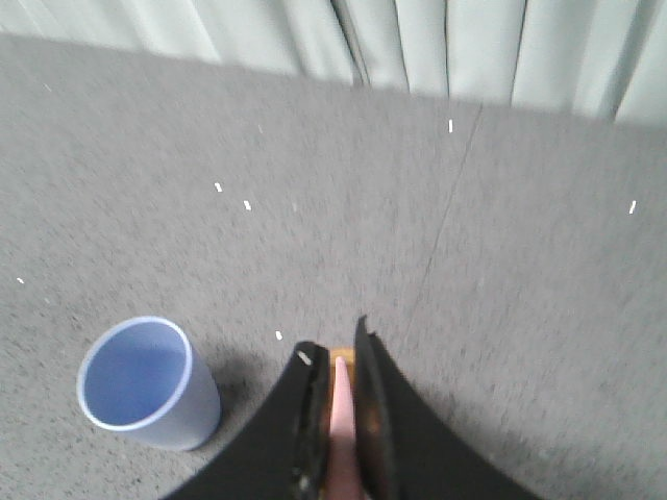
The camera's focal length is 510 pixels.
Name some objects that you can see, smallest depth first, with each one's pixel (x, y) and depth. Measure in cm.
1. light blue cup: [143, 380]; 40.6 cm
2. white curtain: [591, 58]; 51.7 cm

